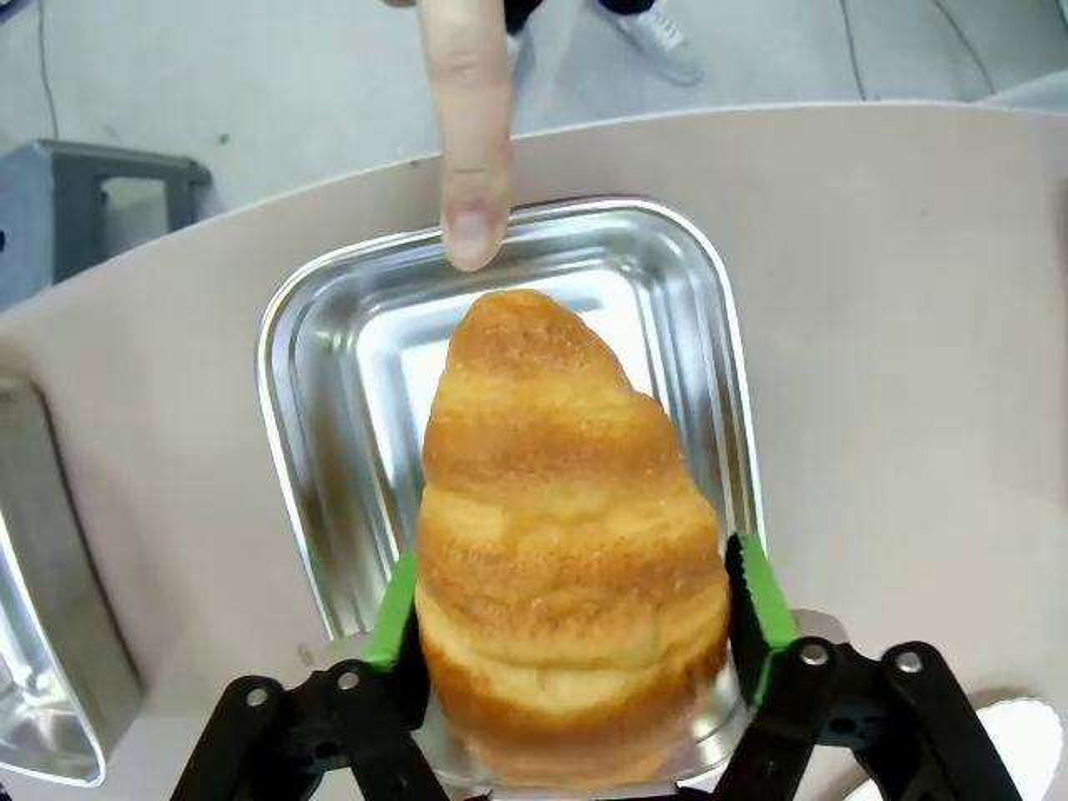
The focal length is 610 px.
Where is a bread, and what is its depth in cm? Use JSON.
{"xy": [559, 534], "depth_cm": 10.0}
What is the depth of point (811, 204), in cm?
19.9
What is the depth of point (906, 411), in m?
0.213
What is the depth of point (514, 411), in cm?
10.3
